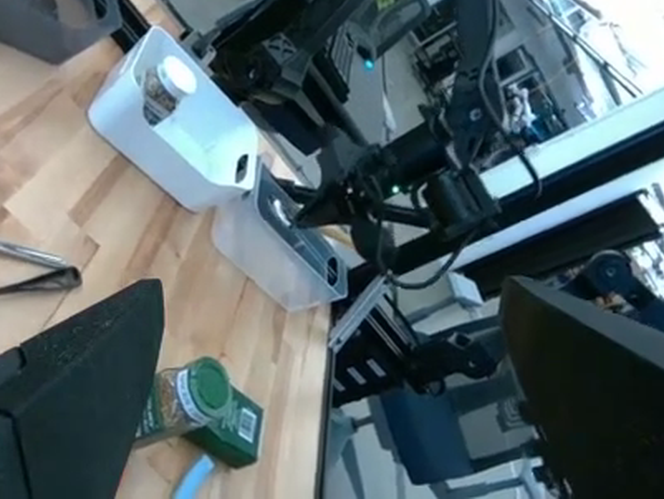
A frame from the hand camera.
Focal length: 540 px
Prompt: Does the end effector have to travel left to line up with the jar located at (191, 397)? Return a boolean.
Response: true

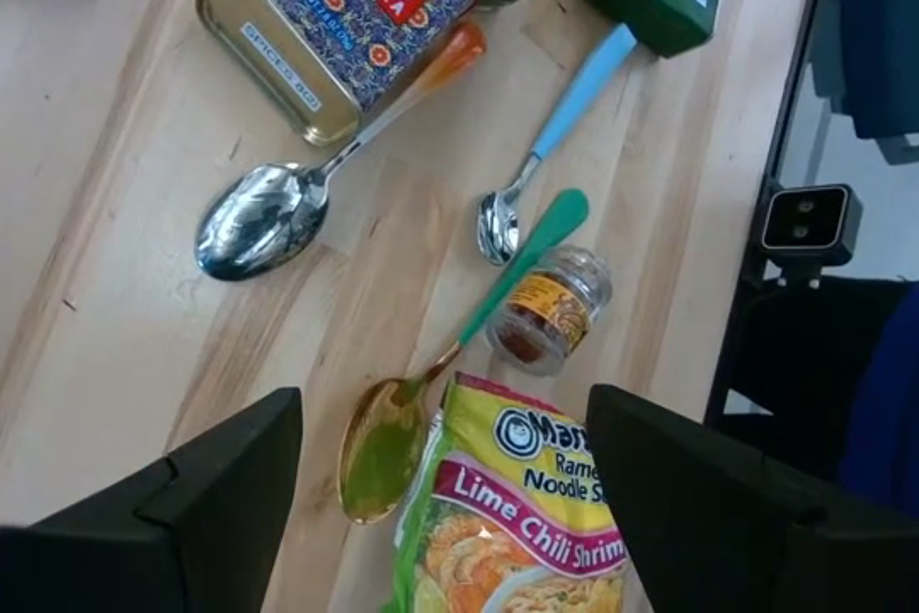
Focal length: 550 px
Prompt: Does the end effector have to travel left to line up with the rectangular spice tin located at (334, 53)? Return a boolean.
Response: true

